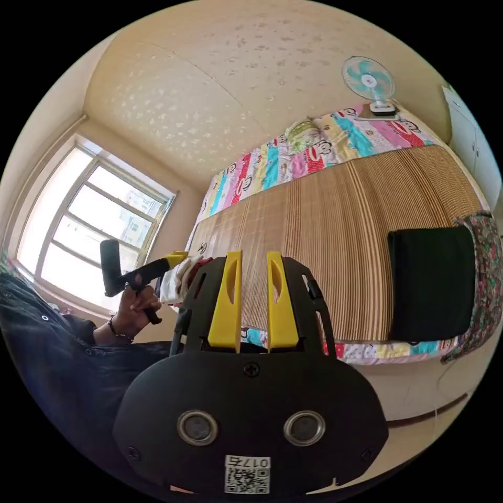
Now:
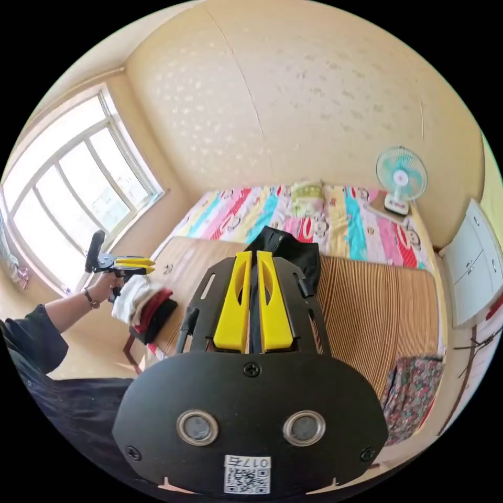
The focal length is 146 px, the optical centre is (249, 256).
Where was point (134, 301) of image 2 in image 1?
[177, 274]
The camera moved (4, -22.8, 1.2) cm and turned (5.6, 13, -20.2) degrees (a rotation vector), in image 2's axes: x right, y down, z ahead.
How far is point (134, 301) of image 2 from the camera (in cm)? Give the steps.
Match in image 1: (177, 274)
Lens distortion: too large to triangulate
Depth: about 58.3 cm
